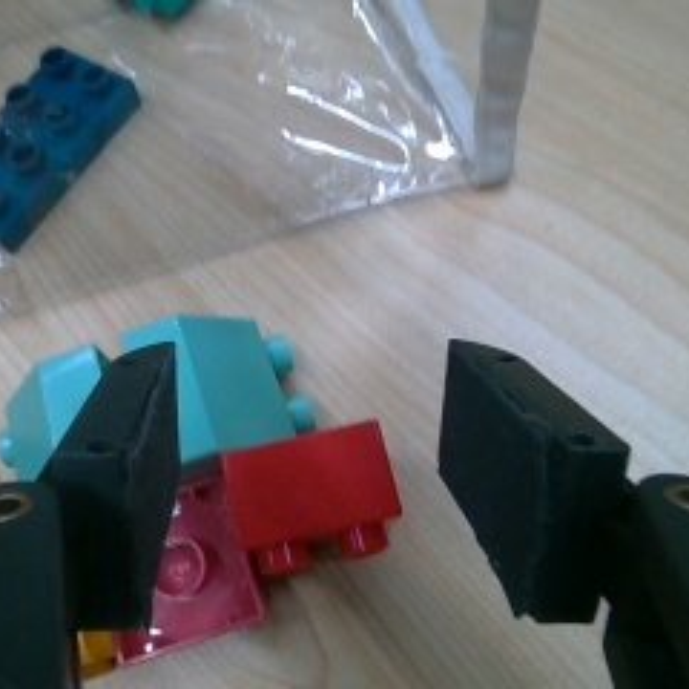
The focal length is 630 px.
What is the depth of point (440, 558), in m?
0.139
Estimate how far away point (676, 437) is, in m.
0.142
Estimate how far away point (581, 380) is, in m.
0.149
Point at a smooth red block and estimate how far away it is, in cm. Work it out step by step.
Location: (308, 483)
Edges: (235, 517), (392, 482)
Span in the image = √((392 - 235)² + (517 - 482)²) = 161 px
Real span ≈ 3.0 cm
Distance = focal length · real span / span in the image = 630 · 3.0 / 161 = 11.7 cm
